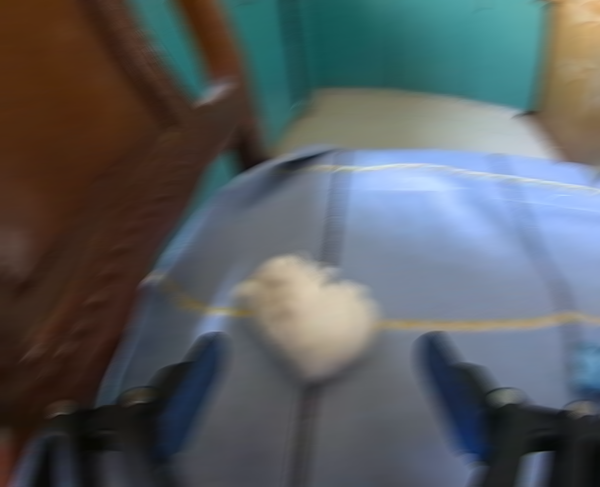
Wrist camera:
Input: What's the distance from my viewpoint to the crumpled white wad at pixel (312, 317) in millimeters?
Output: 122 millimeters
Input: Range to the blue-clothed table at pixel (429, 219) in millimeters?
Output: 207 millimeters
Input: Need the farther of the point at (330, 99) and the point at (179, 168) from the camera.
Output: the point at (330, 99)
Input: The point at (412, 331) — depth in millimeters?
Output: 152 millimeters
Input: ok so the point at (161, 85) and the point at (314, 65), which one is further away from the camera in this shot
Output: the point at (314, 65)
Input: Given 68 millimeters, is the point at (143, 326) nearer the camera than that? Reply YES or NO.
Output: NO
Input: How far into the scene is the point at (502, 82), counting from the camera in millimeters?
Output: 1146 millimeters
